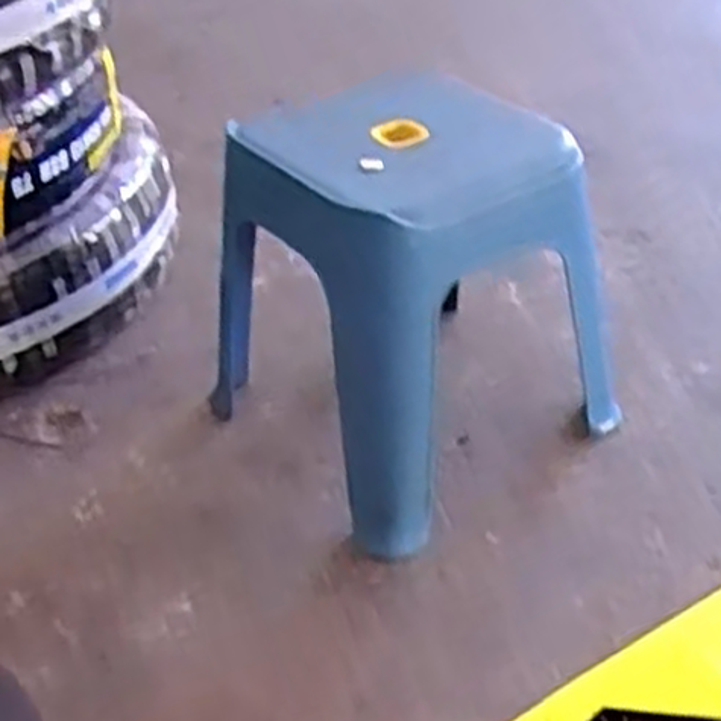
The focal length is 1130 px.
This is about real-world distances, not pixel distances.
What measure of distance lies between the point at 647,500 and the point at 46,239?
658 mm

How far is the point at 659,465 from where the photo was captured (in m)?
1.103

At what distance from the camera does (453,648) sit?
0.906 meters

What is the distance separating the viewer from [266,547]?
3.447 ft

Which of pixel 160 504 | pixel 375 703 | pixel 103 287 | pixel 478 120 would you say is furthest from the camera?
pixel 103 287

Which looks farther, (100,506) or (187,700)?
(100,506)

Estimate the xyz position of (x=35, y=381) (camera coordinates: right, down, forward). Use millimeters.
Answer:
(-349, 22, 1240)

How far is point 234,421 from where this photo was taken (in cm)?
118.3

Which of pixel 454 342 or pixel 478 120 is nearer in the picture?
pixel 478 120

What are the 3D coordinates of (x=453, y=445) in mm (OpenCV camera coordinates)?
(94, 85, 1142)

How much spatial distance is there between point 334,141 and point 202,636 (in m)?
0.431

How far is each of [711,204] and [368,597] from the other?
30.36 inches

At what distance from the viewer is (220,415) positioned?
3.890 ft

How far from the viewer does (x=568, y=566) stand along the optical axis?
0.977 meters

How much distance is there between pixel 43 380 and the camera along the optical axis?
4.080 feet

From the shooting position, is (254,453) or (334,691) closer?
(334,691)

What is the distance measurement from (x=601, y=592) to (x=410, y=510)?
0.581 ft

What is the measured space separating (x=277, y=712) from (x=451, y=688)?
0.137 m

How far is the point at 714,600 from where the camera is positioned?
688 millimetres

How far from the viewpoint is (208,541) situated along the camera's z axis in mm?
1067

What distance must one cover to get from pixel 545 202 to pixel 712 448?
0.337 meters

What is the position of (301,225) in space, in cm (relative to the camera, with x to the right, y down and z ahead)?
(-4.9, -11.3, 94.1)

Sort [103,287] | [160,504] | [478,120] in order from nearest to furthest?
[478,120] < [160,504] < [103,287]
